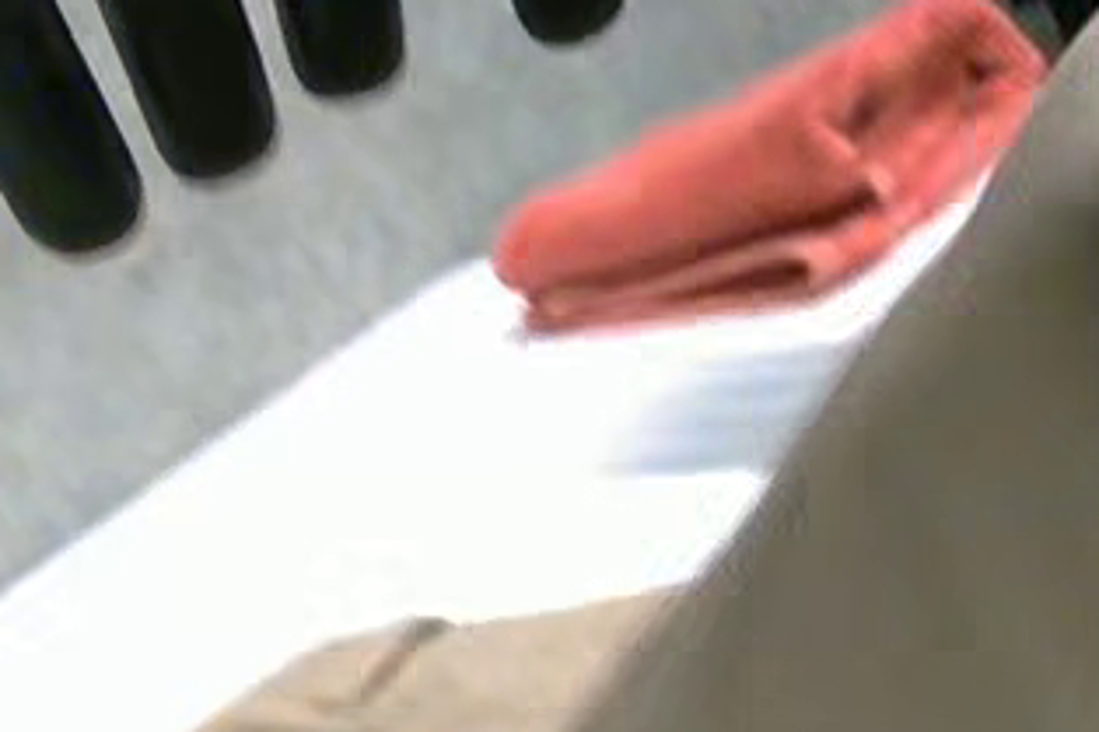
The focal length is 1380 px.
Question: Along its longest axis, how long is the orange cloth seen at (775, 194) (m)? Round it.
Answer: Approx. 0.27 m

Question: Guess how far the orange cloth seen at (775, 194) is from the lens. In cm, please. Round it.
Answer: Approx. 56 cm

